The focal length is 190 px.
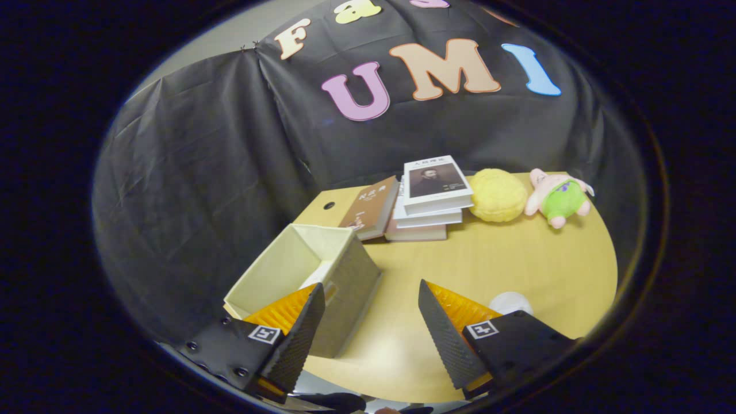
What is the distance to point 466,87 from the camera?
483 millimetres

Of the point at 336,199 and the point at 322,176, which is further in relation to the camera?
the point at 322,176

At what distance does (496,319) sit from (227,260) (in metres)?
0.984

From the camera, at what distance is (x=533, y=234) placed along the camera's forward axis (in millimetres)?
336

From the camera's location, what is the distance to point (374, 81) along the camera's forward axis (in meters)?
0.606

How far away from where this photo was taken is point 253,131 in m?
0.752

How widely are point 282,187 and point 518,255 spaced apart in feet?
3.537

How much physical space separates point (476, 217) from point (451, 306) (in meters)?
0.435

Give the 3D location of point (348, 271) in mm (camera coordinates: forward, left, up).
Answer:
(300, 40, -109)

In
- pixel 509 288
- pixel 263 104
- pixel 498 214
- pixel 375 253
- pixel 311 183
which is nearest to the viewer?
pixel 509 288

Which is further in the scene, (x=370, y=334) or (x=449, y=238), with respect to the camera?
(x=449, y=238)

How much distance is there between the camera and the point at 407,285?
14.90 inches

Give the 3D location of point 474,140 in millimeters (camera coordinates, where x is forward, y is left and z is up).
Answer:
(638, -419, 352)

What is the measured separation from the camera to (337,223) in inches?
26.54

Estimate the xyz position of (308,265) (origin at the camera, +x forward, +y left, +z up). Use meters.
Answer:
(0.446, 0.164, -0.150)

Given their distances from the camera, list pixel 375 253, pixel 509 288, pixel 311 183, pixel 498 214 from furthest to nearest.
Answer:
pixel 311 183 → pixel 375 253 → pixel 498 214 → pixel 509 288

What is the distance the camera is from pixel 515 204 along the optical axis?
36.0 centimetres

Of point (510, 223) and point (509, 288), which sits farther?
point (510, 223)

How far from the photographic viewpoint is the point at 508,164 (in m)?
0.629

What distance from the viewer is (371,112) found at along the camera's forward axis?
0.736m

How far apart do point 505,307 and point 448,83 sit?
806mm

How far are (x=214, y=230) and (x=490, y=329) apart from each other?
0.961m

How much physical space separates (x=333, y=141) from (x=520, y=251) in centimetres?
97.0
